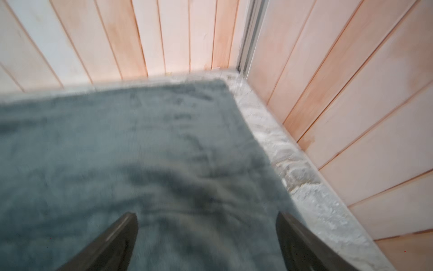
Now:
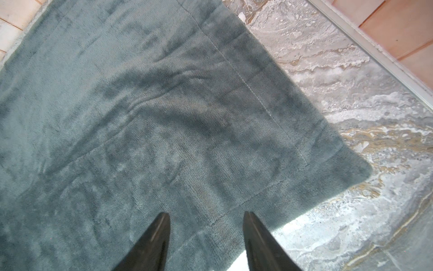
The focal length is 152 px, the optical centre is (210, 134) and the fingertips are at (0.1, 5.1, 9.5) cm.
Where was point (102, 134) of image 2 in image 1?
[96, 222]
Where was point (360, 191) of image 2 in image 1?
out of view
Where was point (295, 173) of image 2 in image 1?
out of view
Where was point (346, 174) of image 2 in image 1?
out of view
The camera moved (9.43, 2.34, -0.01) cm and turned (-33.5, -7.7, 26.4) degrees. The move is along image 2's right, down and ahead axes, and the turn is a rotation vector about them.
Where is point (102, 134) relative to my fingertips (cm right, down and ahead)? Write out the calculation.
Match in image 1: (96, 222)
Lens distortion: small
Corrected for the turn = (96, 222) rotated by (33.5, 7.7, -26.4) degrees = (162, 152)
Parallax in x = 162 - 102 = 60 px
Pixels from centre = 162 - 210 = -48 px
Depth = (focal length · move right - pixels from centre · move ahead) / parallax = (152 · 9.43 - (-48) · (-0.01)) / 60 = (1433.36 - 0.48) / 60 = 1432.88 / 60 = 23.9 cm
Right of the camera = (x - centre x) · depth / focal length = (102 - 210) · 23.9 / 152 = -17.0 cm
Down from the camera = (y - centre y) · depth / focal length = (134 - 134) · 23.9 / 152 = 0.0 cm
From the fingertips = (right, down, depth) - fingertips = (-17.0, 0.0, 23.9) - (0.1, 5.1, 9.5) = (-17.1, -5.1, 14.4) cm
Is that point where the fingertips would close? no
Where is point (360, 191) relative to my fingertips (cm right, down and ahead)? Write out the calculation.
Match in image 1: out of view, so can't triangulate
Depth ≈ 16.9 cm
Right of the camera ≈ 16.8 cm
Down from the camera ≈ 5.9 cm
From the fingertips = (right, down, depth) - fingertips = (16.8, 5.9, 16.9) - (0.1, 5.1, 9.5) = (16.7, 0.8, 7.4) cm
Is that point where the fingertips would close? no
